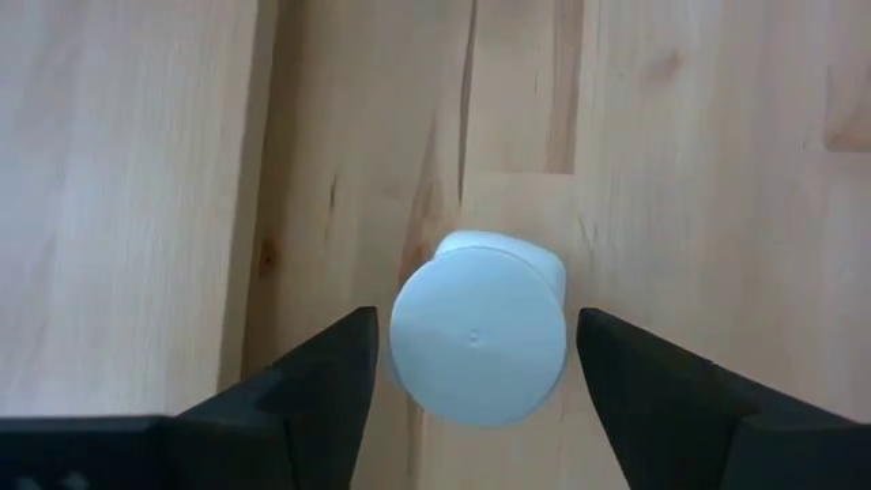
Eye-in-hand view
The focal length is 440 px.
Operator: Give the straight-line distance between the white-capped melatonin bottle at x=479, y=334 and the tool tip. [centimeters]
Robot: 0.7 cm
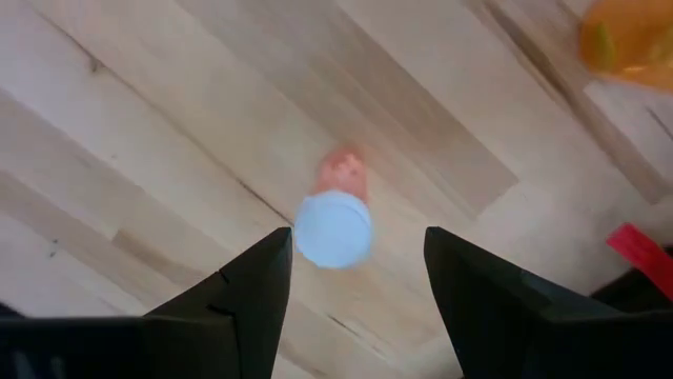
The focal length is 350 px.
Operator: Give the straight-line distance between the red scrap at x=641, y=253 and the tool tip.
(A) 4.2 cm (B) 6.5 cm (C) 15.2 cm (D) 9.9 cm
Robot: (C)
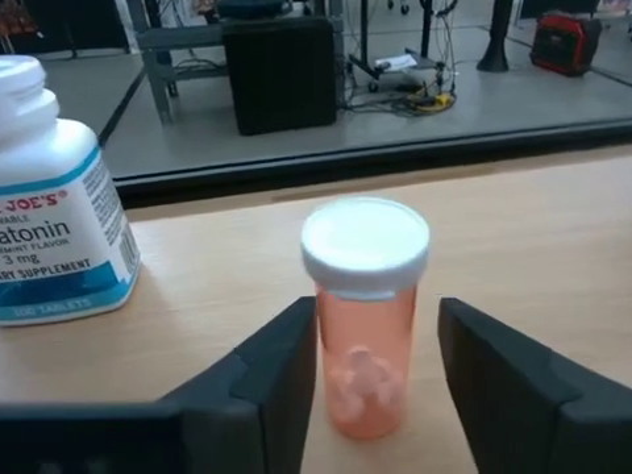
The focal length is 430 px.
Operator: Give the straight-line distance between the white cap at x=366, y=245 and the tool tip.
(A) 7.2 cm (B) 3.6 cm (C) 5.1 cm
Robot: (B)
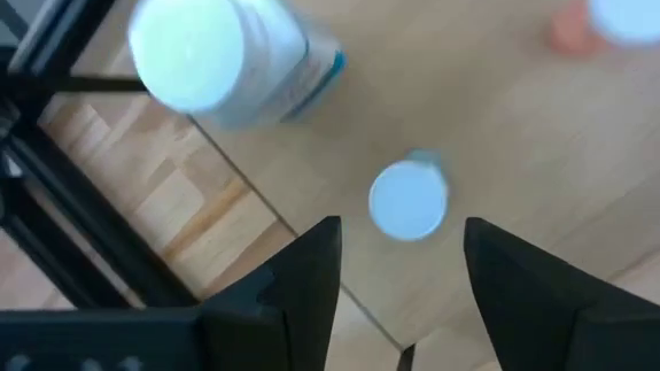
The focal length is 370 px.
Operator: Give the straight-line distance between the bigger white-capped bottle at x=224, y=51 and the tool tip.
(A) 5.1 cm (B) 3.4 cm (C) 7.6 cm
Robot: (C)
